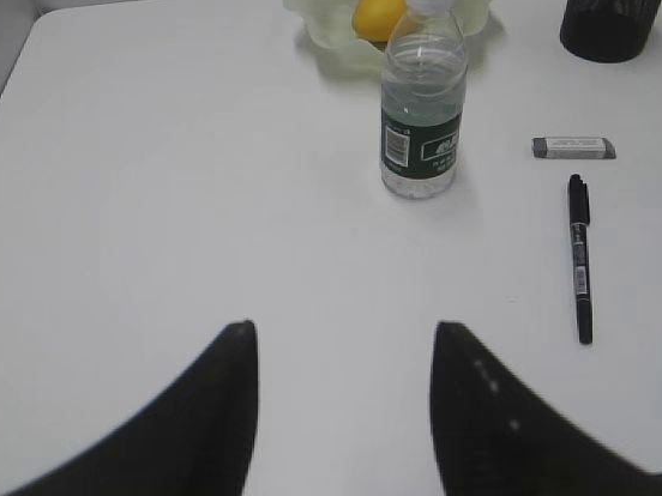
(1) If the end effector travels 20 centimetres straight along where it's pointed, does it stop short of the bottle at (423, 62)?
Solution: yes
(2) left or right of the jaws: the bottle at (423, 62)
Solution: right
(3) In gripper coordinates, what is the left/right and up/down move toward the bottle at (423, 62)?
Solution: 5.4 centimetres to the right / 2.8 centimetres up
